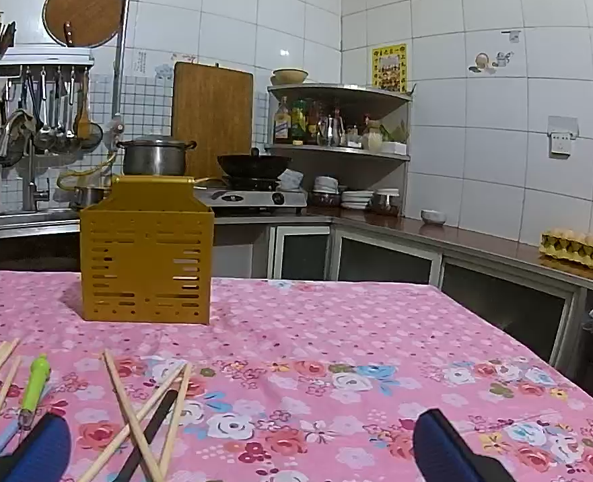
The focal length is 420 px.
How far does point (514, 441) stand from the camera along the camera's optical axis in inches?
10.97

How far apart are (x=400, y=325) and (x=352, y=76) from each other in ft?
7.112

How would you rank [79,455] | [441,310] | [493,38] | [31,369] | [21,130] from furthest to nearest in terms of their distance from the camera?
[493,38], [21,130], [441,310], [31,369], [79,455]

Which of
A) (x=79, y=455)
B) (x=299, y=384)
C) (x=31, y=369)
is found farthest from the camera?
(x=299, y=384)

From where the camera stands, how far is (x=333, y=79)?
2.415m

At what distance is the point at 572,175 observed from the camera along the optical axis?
1441mm

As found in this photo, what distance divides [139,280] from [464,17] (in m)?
2.047

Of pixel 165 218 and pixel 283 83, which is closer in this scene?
pixel 165 218

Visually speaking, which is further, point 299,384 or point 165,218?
point 165,218

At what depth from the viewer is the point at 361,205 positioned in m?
2.202

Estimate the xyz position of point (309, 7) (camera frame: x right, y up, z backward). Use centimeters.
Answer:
(12.4, 141.1, -222.7)

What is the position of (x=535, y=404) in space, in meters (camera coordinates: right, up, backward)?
(0.240, -0.148, -0.334)

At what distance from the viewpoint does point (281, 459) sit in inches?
9.63

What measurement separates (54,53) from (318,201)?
1502 mm

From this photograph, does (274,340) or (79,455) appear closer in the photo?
(79,455)

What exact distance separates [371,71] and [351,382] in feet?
7.314

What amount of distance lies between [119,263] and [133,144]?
3.744 feet

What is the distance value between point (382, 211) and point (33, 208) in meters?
1.615

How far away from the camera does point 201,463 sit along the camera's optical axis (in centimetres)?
23.1

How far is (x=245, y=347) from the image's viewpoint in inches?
16.19

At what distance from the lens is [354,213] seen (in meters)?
2.023

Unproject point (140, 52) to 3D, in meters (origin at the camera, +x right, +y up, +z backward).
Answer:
(-0.678, 0.886, -1.673)

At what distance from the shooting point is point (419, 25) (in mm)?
1967
